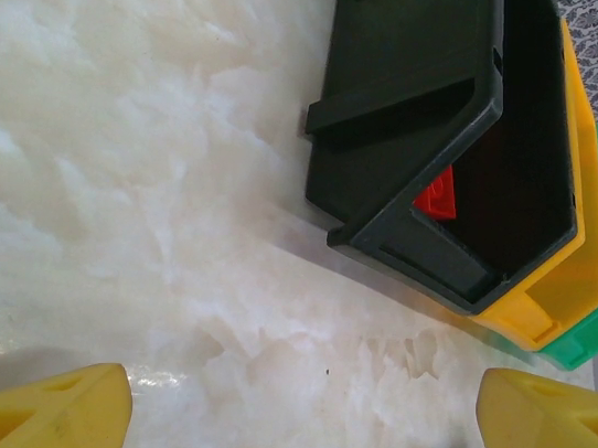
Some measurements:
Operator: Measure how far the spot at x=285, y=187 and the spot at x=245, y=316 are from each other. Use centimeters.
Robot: Roughly 5.3 cm.
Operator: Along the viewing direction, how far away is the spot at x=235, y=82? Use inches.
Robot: 6.2 in from the camera.
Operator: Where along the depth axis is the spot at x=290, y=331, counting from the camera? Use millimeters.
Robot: Close to 164 mm.
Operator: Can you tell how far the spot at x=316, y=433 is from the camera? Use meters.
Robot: Somewhere near 0.168 m.
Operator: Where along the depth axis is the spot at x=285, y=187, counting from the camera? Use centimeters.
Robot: Maybe 17.2 cm.
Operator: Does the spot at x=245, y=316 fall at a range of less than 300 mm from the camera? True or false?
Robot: True.
